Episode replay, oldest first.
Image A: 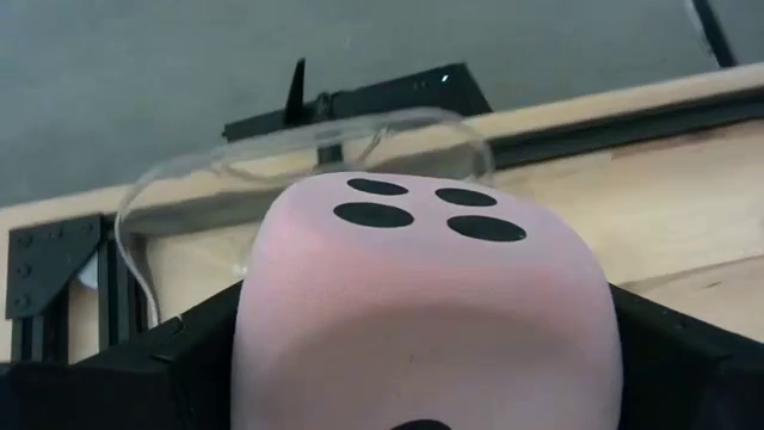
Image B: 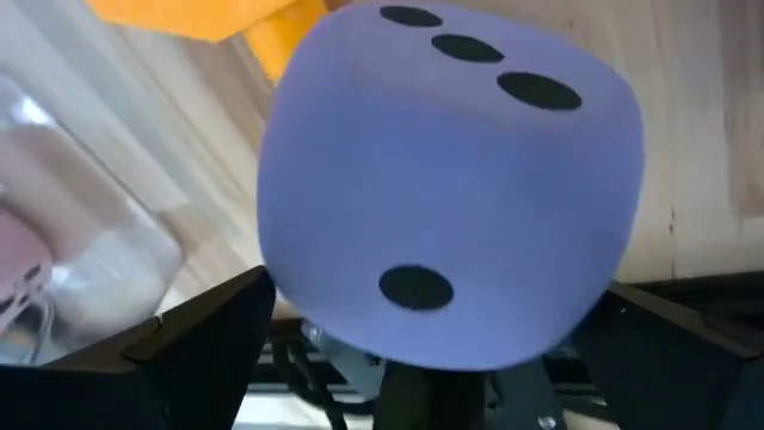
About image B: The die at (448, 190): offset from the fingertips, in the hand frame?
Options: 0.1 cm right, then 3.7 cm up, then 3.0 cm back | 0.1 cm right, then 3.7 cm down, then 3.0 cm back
0.1 cm right, then 3.7 cm up, then 3.0 cm back
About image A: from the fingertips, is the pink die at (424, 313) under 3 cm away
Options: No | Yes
No
